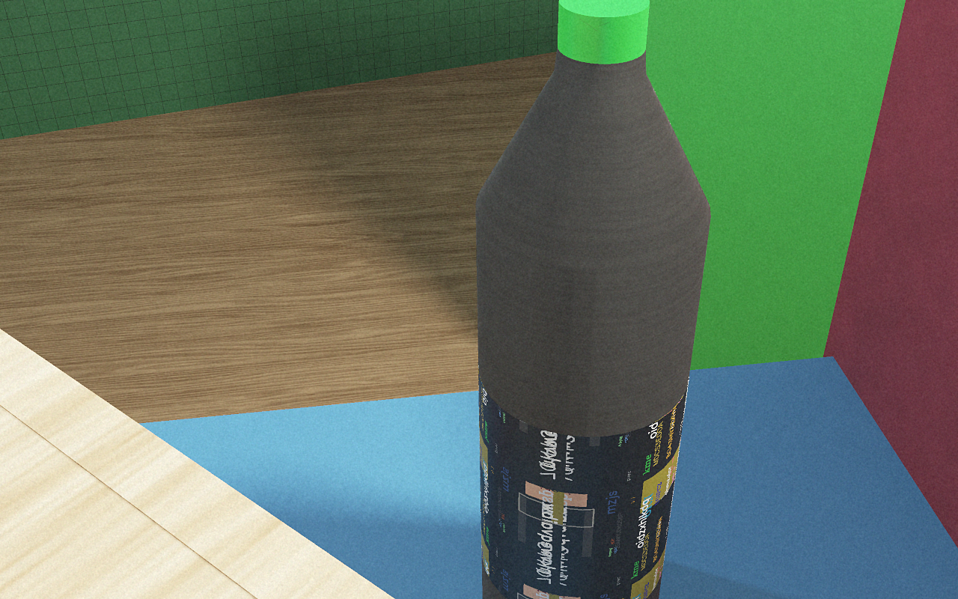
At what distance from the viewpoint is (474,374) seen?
1879mm

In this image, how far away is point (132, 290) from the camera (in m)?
2.11

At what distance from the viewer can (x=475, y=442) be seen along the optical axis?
622 millimetres

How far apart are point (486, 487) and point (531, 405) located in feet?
0.24

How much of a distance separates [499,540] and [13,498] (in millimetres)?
261

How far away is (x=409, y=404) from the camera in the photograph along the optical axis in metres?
0.65

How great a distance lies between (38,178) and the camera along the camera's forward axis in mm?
2493

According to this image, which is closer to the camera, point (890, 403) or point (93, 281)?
point (890, 403)

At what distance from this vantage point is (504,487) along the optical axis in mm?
439

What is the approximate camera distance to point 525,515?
0.44m

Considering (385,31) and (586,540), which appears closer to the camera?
(586,540)

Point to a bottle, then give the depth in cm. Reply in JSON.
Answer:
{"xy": [586, 322], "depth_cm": 36.9}

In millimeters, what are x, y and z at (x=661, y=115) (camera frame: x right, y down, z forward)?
(64, -64, 362)

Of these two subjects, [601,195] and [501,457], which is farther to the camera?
[501,457]

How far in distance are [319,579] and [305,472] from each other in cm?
39.6

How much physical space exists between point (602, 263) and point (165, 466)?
169mm

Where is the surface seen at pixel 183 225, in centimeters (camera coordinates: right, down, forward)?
(-65.6, -16.4, 230.9)

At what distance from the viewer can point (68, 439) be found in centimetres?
25.1
